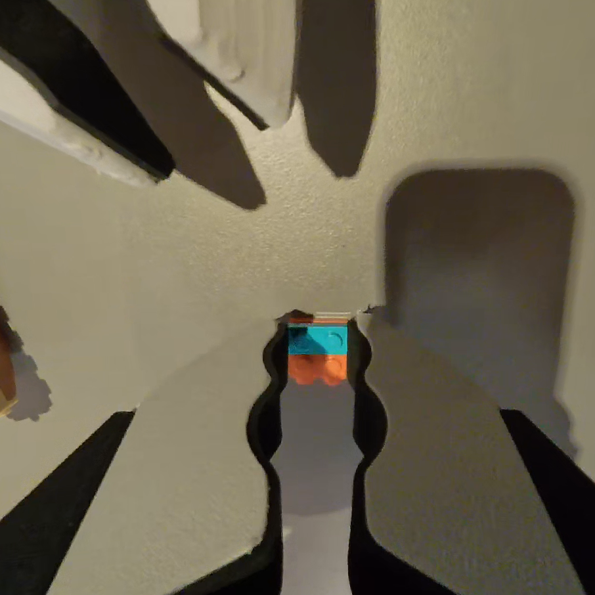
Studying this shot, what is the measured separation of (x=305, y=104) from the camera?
5.39 inches

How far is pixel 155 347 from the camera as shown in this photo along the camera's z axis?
15.6 cm

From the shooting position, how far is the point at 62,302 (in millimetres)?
156

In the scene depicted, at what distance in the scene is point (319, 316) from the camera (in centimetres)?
14.7

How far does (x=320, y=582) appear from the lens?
169mm

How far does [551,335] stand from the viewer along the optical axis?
14.2cm

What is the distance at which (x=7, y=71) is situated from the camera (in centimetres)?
7.4

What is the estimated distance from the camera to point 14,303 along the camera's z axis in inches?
6.21

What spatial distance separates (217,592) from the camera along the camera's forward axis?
63mm
